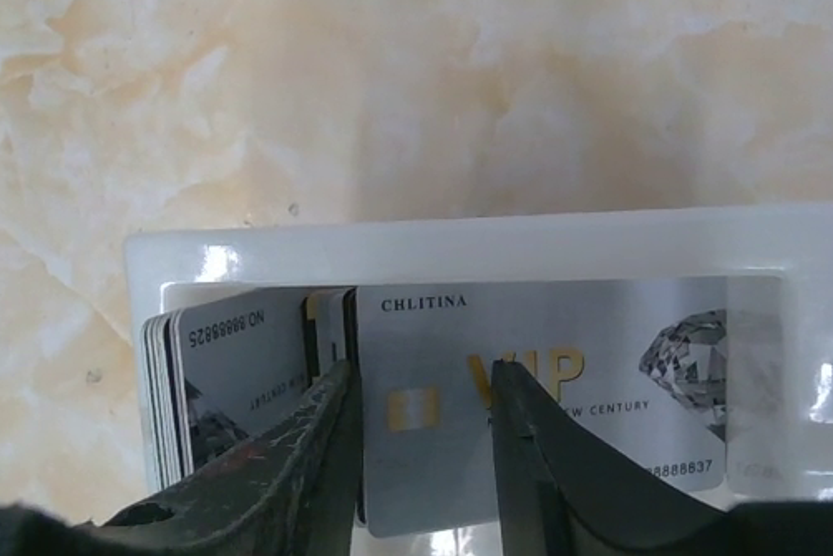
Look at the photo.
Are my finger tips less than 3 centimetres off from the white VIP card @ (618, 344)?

nope

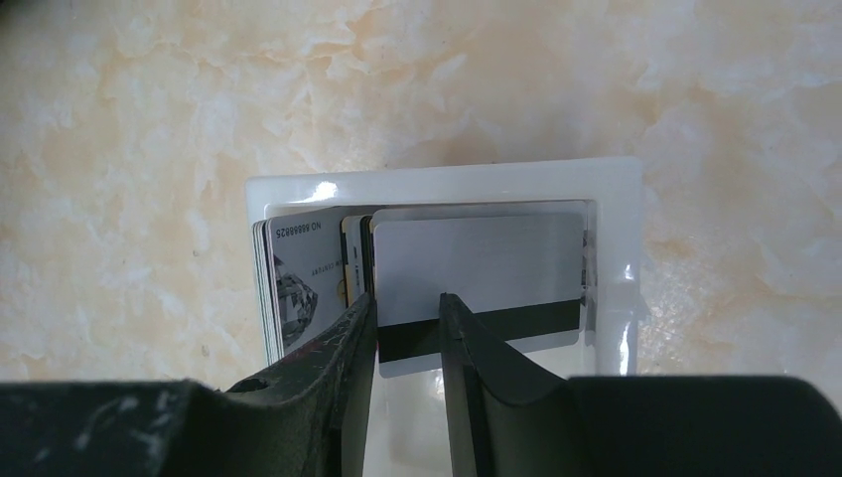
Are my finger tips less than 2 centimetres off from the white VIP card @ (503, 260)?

nope

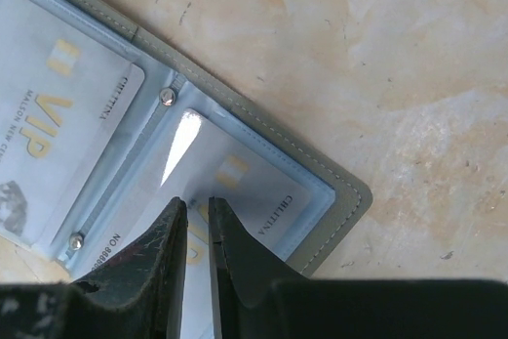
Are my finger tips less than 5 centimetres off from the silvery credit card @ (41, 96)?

nope

